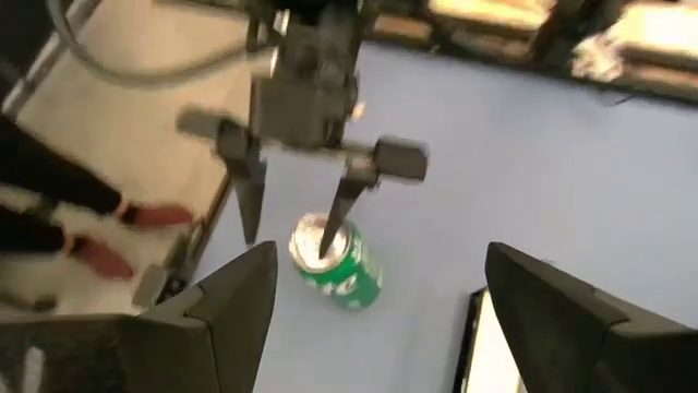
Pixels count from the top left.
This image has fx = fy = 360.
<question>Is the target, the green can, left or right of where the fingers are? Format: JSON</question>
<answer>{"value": "left"}</answer>
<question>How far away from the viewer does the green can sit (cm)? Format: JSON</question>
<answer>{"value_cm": 29.0}</answer>
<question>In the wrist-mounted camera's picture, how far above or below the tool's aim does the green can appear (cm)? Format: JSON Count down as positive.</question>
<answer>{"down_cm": 10.4}</answer>
